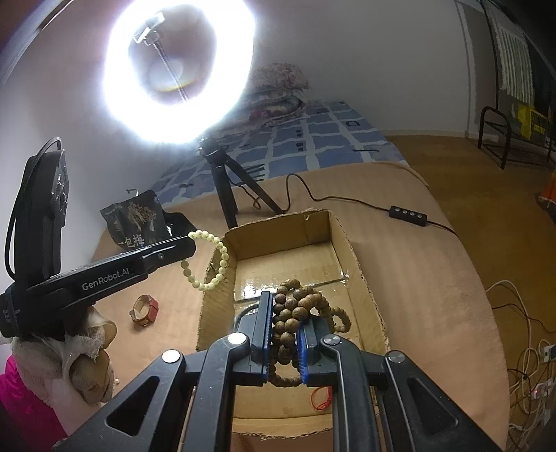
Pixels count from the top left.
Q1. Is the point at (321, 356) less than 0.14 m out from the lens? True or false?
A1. True.

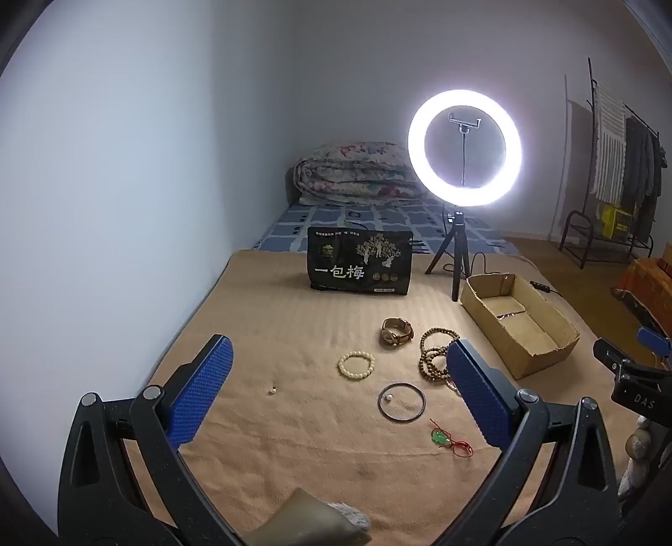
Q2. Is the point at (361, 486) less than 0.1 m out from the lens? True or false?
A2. False.

